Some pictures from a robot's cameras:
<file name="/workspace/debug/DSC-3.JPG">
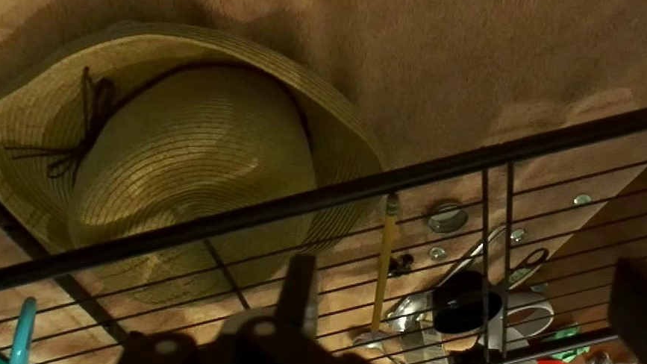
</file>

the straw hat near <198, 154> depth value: 14 inches.
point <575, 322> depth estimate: 30 inches.
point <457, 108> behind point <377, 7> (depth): 3 inches.
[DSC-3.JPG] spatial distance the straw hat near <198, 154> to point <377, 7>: 7 inches.
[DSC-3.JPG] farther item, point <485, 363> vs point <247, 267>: Point <485, 363>.
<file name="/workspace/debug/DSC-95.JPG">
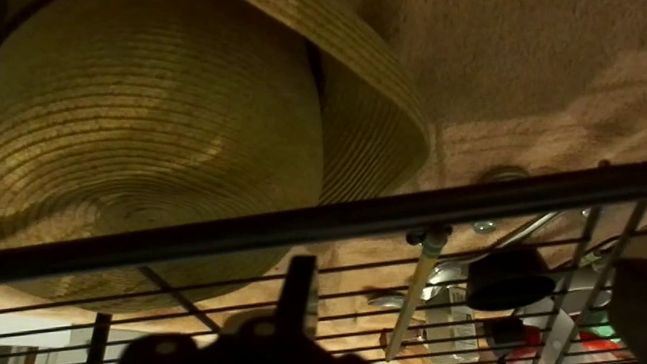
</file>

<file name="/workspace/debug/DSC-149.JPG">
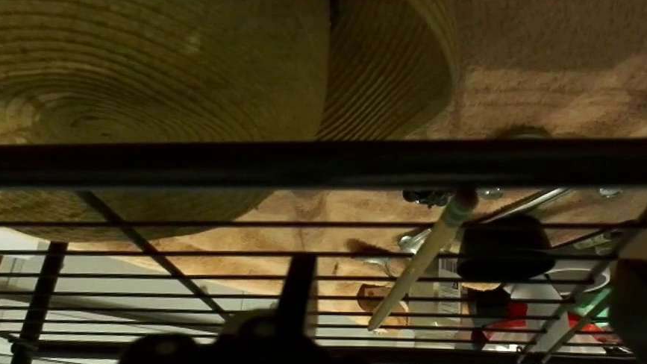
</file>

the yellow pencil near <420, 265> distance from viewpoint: 8 inches.
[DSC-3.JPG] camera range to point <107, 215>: 14 inches.
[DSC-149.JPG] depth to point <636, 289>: 5 inches.
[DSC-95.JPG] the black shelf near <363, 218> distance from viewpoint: 8 inches.
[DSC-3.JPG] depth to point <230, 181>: 15 inches.
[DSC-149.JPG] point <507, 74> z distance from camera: 12 inches.
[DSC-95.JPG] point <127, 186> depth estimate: 9 inches.
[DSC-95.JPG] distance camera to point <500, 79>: 13 inches.
